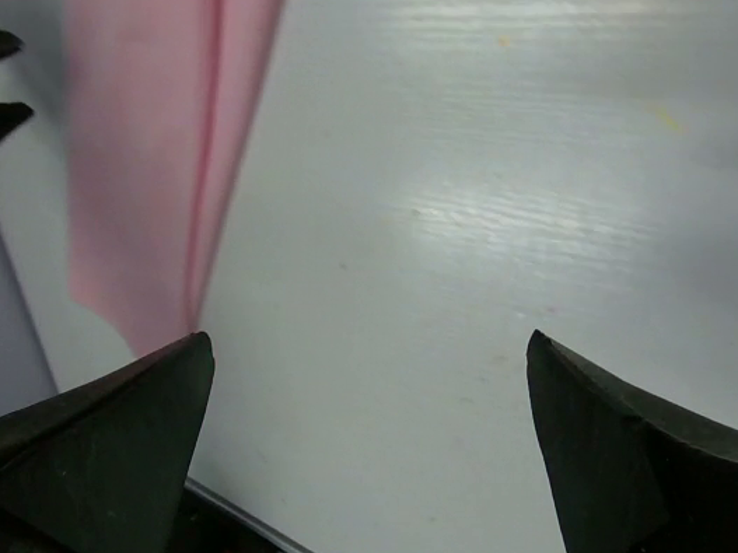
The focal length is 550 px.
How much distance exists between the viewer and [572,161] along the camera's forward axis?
0.225 m

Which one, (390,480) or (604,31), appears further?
(390,480)

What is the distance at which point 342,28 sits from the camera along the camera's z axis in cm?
26.7

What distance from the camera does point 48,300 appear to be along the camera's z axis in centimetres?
62.1

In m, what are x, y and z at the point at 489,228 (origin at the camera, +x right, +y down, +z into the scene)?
(0.057, -0.023, 0.259)

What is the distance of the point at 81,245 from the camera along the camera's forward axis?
1.711 ft

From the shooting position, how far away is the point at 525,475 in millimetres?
300

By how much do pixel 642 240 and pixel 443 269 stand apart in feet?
0.321

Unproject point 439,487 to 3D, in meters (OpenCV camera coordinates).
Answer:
(0.044, 0.134, 0.347)

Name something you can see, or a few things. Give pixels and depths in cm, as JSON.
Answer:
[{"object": "pink strip", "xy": [151, 114], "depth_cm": 38.3}]

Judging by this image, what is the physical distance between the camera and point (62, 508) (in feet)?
0.274

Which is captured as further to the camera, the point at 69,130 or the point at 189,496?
the point at 189,496

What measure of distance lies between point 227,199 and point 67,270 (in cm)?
28.8

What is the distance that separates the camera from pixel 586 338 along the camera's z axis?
0.817 ft

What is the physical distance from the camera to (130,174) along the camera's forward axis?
0.425m

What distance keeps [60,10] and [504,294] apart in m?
0.378

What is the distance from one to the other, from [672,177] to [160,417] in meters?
0.194

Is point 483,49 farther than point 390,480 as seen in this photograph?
No
